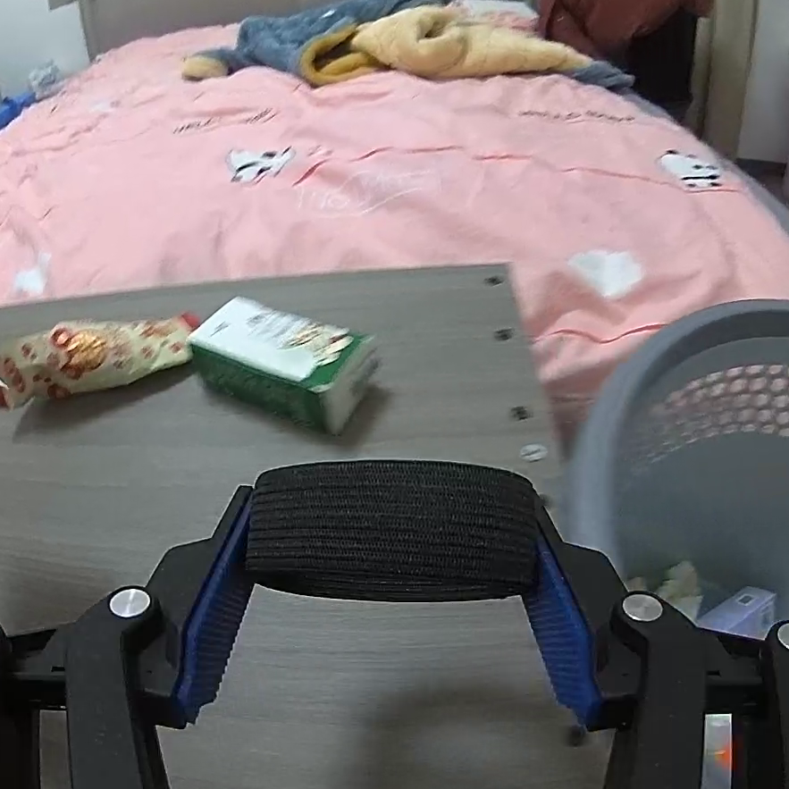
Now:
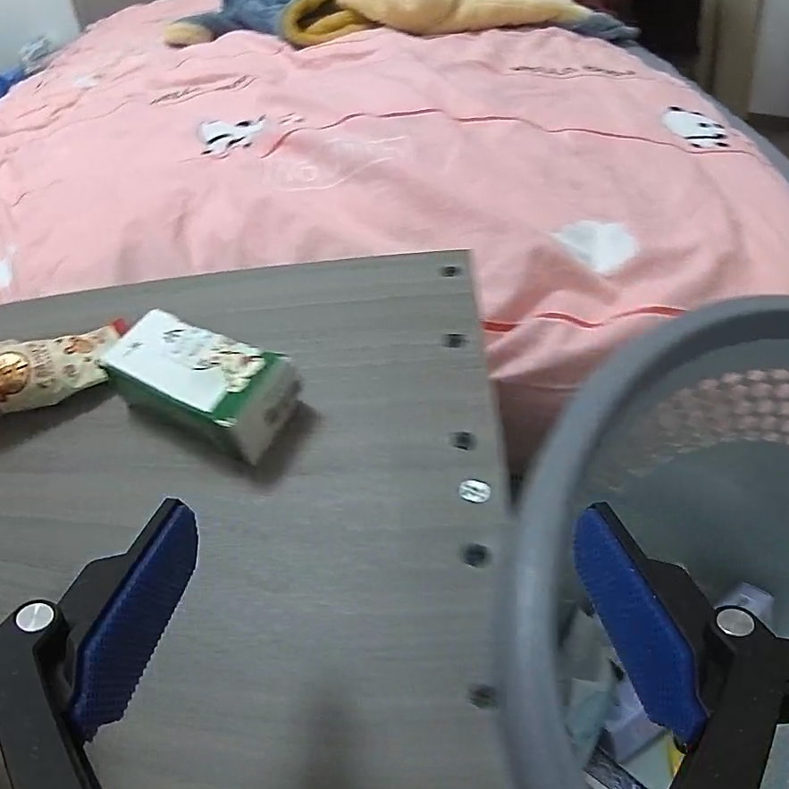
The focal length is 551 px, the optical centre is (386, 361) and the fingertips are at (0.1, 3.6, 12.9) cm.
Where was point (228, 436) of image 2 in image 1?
[318, 405]
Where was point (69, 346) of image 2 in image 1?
[145, 330]
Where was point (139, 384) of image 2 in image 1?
[227, 360]
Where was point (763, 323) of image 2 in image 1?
[757, 322]
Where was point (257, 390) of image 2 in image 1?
[345, 364]
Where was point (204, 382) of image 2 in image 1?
[293, 358]
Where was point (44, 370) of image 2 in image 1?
[122, 350]
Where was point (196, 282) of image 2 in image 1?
[257, 284]
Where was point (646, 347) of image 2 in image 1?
[655, 337]
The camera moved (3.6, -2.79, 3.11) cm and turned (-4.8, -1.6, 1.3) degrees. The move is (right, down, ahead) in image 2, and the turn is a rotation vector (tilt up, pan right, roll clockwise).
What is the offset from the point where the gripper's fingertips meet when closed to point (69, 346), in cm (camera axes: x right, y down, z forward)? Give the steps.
Match in image 1: (145, 330)
Lens distortion: too large to triangulate
Depth by eye ≈ 23.6 cm
Right of the camera ≈ -15.4 cm
Down from the camera ≈ -0.7 cm
From the fingertips = (right, down, depth) − fingertips = (-15.4, -0.7, 23.6) − (0.1, 3.6, 12.9) = (-15.5, -4.3, 10.7) cm
Between the fingers? no
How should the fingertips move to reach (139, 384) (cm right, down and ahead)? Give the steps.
Match in image 1: (227, 360)
Lens distortion: too large to triangulate
Depth by eye ≈ 20.6 cm
Right of the camera ≈ -9.9 cm
Down from the camera ≈ 0.9 cm
From the fingertips = (right, down, depth) − fingertips = (-9.9, 0.9, 20.6) − (0.1, 3.6, 12.9) = (-10.0, -2.7, 7.7) cm
Between the fingers? no
